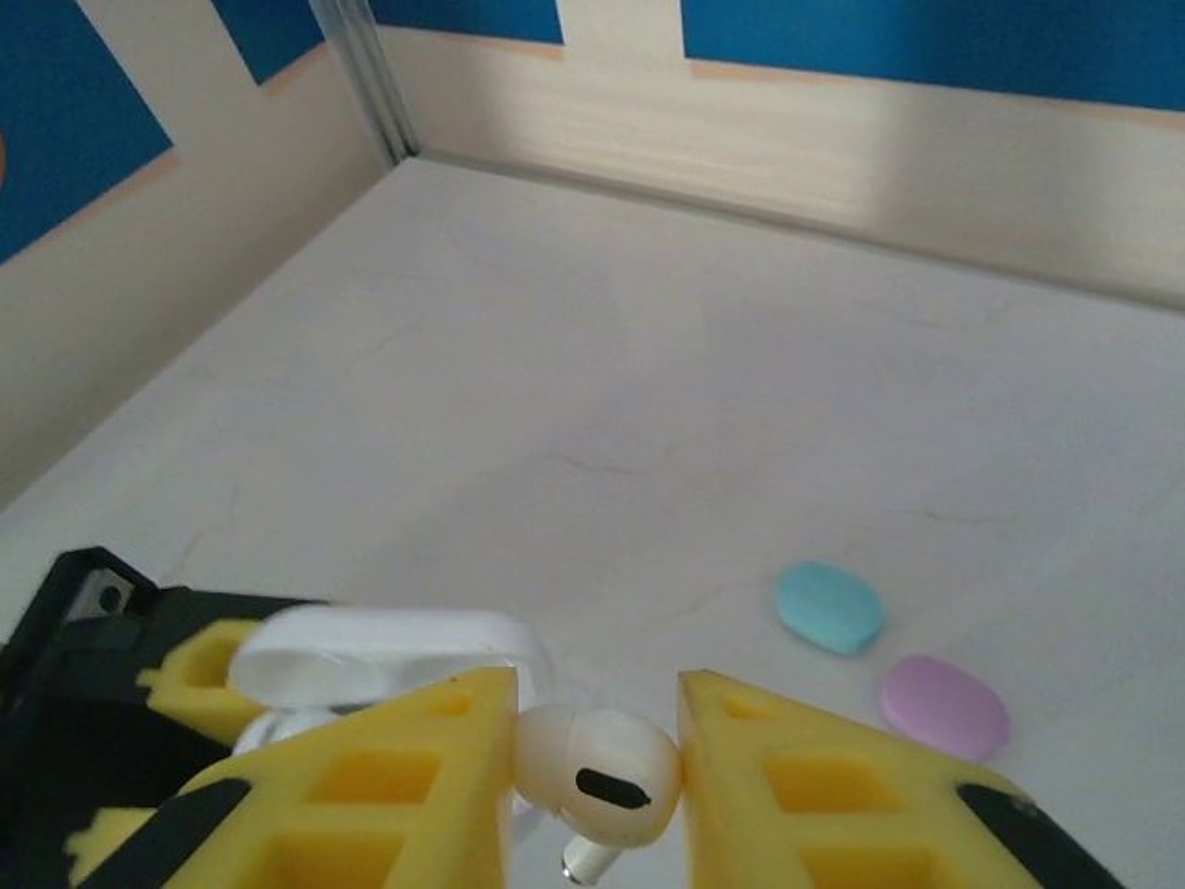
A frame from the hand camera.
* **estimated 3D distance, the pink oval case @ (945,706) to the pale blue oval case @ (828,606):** 7.3cm
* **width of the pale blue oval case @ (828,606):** 6.0cm
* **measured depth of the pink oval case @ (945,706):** 35.7cm
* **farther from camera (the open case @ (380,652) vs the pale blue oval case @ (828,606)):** the pale blue oval case
